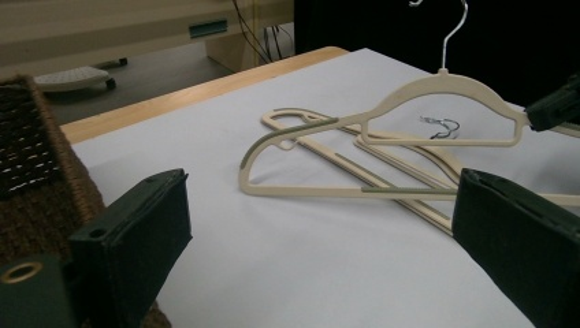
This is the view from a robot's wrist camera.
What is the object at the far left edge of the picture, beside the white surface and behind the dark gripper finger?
It is a brown woven basket.
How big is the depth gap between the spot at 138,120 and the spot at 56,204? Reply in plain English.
The additional distance from the camera to the spot at 138,120, beyond the spot at 56,204, is 16.3 cm.
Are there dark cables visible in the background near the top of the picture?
Yes, there are dark cables.
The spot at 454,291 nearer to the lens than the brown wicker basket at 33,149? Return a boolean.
true
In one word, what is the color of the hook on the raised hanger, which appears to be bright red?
Silver
